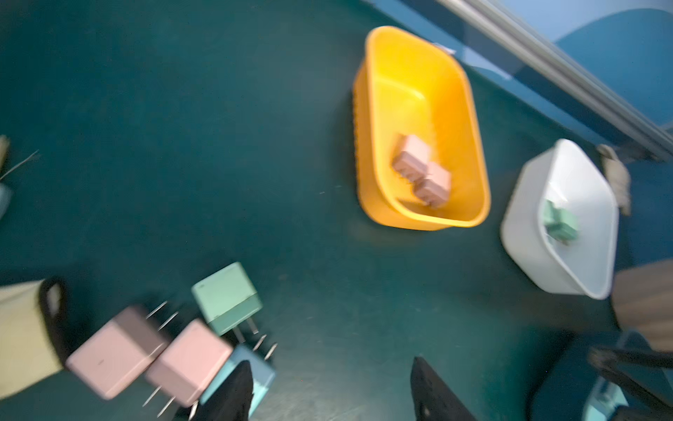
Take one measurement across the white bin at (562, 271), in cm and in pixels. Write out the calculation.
Real span ≈ 26.1 cm
Opposite edges: (551, 292), (571, 141)
Apparent span = √((571 − 551)² + (292 − 141)²) = 152 px
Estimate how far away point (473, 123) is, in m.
0.306
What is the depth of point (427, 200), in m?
0.318
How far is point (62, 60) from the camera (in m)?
0.218
